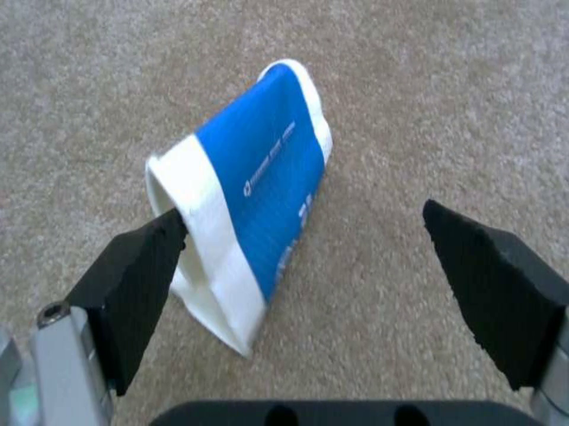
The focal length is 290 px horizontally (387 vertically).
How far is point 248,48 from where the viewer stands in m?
0.25

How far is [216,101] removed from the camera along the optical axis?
0.762 ft

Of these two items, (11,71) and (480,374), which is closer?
(480,374)

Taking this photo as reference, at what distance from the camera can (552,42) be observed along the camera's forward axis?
0.770ft

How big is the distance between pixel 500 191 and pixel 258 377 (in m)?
0.18

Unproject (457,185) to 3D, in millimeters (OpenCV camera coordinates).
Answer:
(119, -13, 195)

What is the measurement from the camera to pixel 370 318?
0.17 m

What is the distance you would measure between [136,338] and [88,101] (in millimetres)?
222

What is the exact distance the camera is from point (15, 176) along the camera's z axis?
0.22 m

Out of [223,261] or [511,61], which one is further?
[511,61]

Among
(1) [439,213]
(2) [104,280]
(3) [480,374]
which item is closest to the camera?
(2) [104,280]

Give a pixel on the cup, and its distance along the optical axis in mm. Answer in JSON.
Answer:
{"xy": [260, 190], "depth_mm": 142}

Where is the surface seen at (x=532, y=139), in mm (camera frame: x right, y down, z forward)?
(179, -38, 204)

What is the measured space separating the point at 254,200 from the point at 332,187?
0.08 meters

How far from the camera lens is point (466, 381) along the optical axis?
15.5 centimetres

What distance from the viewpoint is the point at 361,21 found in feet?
0.84

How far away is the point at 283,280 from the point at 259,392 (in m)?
0.05

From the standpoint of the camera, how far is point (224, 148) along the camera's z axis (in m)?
0.12
